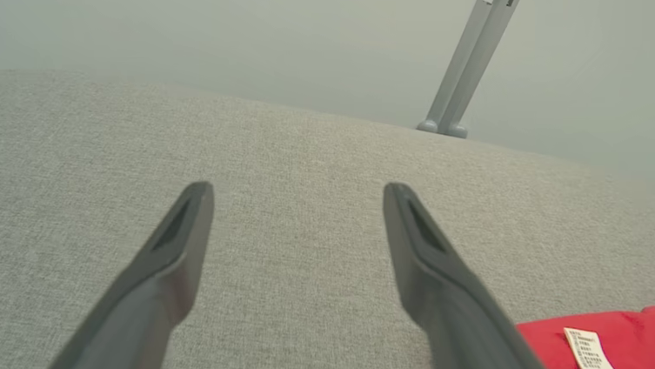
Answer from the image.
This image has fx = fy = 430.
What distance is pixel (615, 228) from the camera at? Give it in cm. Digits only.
40.4
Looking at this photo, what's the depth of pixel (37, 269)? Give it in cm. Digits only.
21.8
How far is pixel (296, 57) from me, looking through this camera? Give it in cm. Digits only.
66.2
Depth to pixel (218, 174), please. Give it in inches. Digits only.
12.5
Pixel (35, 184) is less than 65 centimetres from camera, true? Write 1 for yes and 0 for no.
1
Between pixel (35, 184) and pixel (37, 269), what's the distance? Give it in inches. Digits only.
3.0
